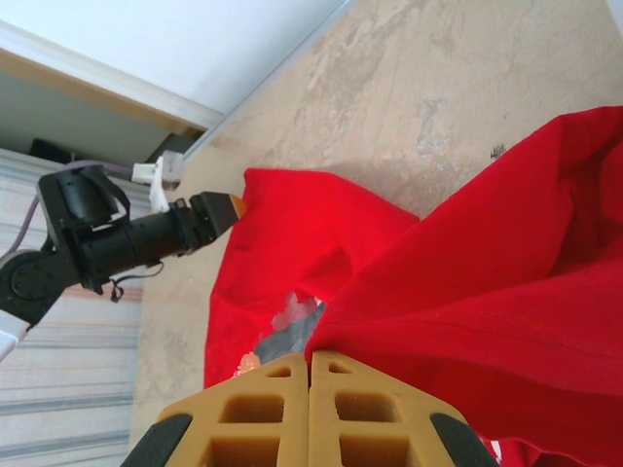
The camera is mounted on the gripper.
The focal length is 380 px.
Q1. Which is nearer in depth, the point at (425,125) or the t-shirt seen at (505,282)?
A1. The t-shirt seen at (505,282).

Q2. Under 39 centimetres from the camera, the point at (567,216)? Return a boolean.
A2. True

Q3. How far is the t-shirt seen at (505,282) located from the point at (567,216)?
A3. 6.5 centimetres.

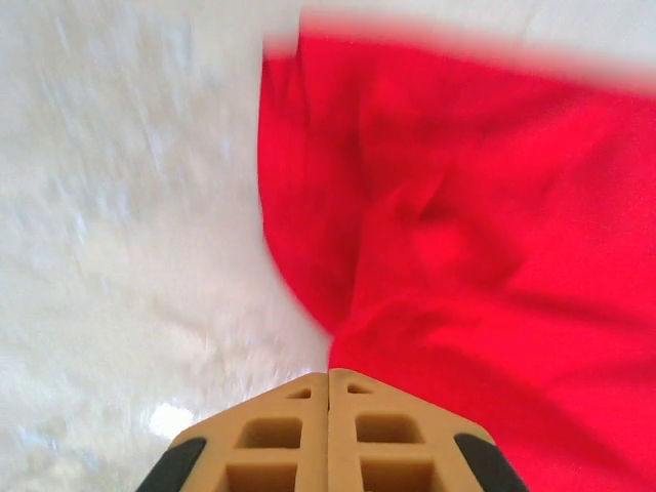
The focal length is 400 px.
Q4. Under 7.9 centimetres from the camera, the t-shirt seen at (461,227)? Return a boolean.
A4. False

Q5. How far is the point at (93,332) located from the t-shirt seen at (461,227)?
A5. 16.7 centimetres.

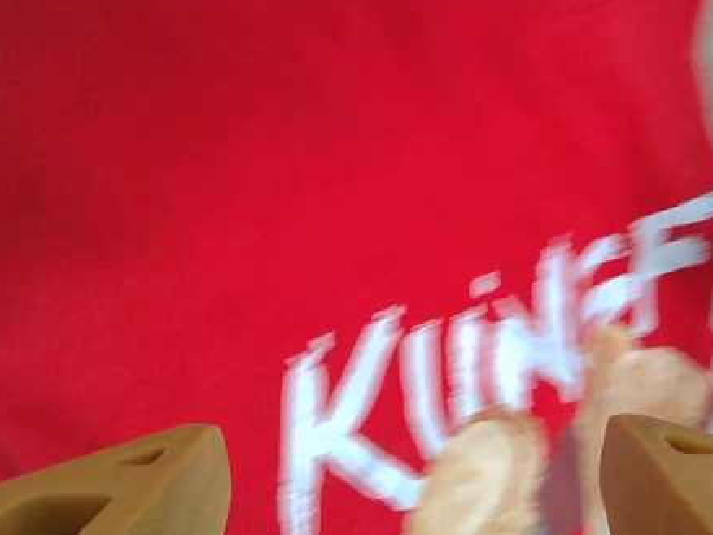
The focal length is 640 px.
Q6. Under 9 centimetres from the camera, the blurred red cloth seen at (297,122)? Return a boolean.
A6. False

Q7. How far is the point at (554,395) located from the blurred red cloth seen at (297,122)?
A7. 13.4 centimetres.

